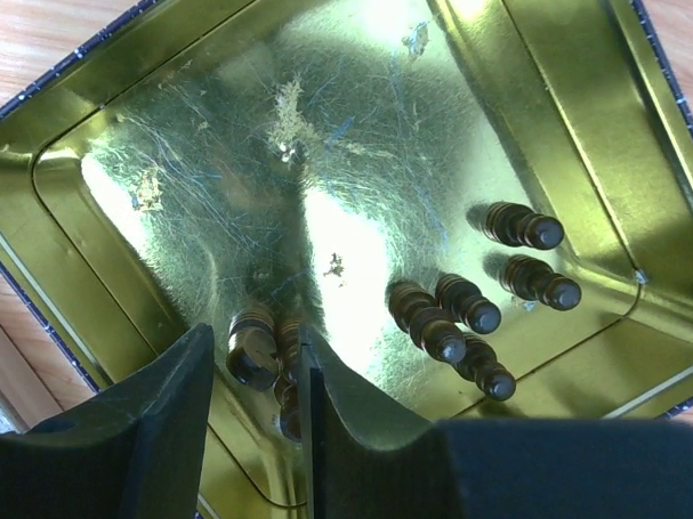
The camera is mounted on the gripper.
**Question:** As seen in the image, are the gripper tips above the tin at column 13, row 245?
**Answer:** no

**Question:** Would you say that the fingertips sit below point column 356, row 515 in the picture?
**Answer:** no

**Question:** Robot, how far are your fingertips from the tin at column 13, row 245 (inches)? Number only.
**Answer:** 2.9

